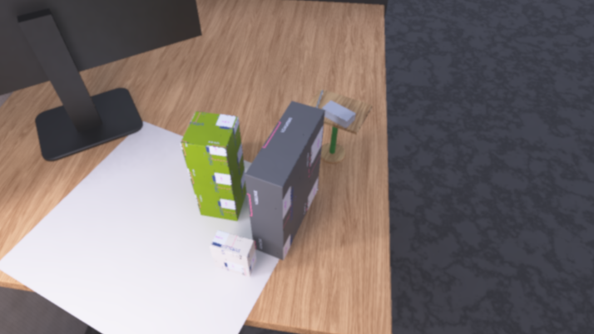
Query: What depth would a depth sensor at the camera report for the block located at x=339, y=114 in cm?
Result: Roughly 74.0 cm.
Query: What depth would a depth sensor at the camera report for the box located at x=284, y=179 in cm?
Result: Roughly 56.1 cm.
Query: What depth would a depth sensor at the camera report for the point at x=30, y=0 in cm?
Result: Roughly 68.9 cm.
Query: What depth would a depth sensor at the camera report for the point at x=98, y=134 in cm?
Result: Roughly 88.5 cm.
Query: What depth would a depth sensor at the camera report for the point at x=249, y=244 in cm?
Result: Roughly 65.2 cm.
